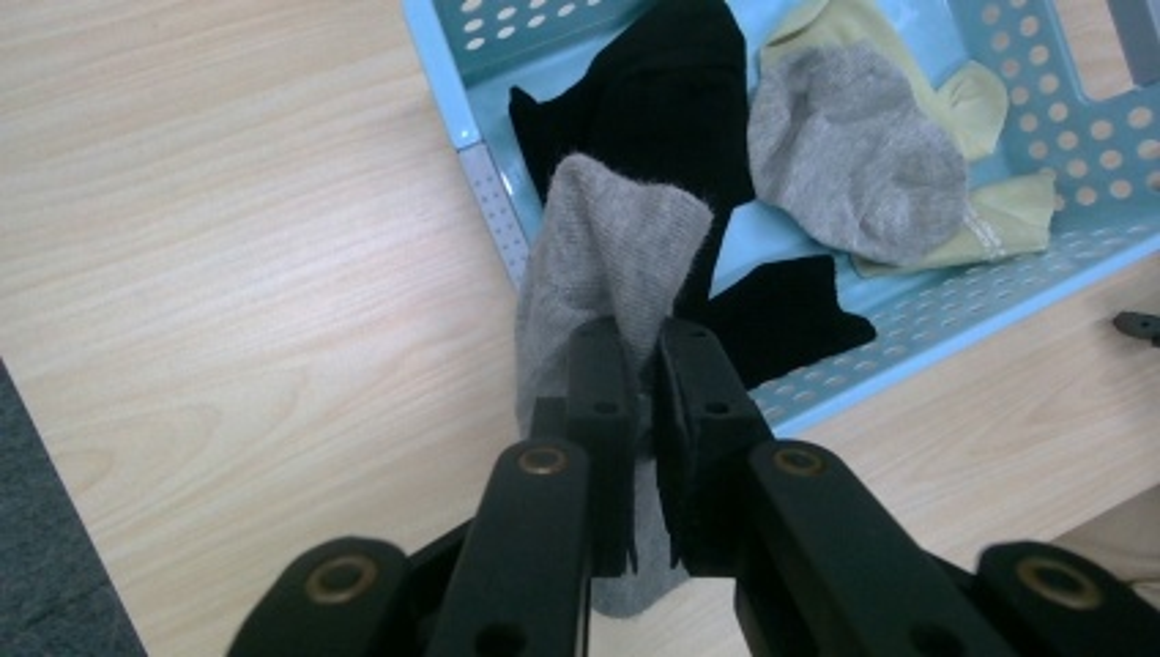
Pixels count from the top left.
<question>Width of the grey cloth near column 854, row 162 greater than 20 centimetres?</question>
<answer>nope</answer>
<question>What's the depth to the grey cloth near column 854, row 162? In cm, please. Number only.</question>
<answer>29.1</answer>
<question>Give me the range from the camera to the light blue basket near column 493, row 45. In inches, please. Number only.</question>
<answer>10.7</answer>
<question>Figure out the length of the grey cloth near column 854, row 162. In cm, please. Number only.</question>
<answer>12.0</answer>
